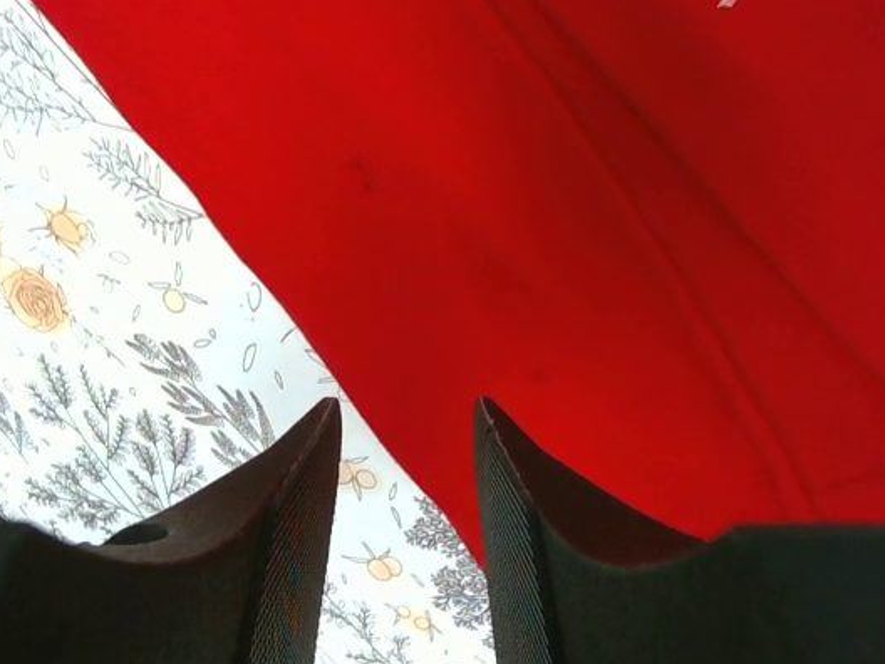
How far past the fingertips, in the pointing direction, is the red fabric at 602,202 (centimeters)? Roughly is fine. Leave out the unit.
7
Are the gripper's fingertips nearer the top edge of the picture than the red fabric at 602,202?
no
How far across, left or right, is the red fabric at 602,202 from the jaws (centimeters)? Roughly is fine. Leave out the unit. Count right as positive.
6
